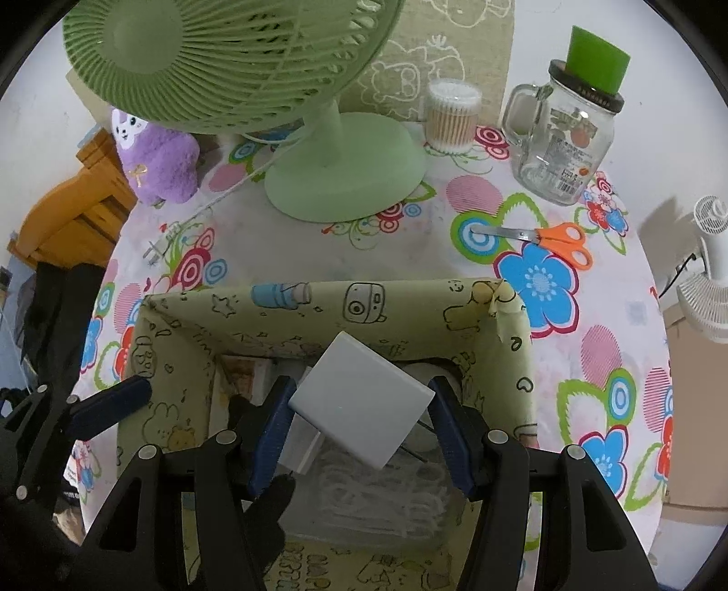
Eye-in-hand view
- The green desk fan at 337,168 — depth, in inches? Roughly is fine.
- Depth: 9 in.
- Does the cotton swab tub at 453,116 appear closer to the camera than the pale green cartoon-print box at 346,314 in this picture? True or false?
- False
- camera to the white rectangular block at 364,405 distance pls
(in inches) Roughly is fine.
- The depth is 4 in.
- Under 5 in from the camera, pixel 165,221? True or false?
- False
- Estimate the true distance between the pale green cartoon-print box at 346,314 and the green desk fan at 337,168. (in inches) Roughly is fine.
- Estimated: 7 in.
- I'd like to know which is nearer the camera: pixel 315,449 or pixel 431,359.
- Pretty sure it's pixel 315,449.
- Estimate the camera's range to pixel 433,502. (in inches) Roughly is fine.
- It's roughly 5 in from the lens.
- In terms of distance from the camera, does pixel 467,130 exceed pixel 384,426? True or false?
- True
